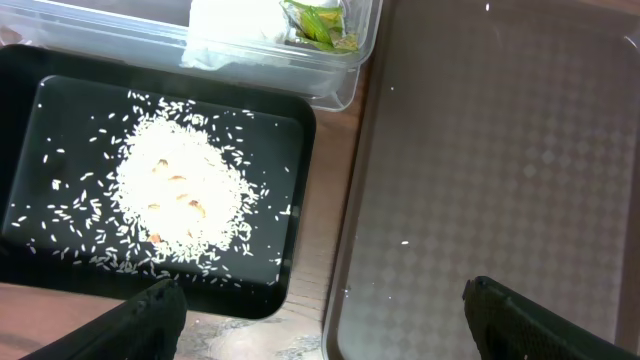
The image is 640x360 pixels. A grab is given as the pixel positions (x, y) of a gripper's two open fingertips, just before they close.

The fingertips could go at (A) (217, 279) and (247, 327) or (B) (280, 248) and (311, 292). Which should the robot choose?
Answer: A

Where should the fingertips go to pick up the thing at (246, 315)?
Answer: [[230, 282], [260, 328]]

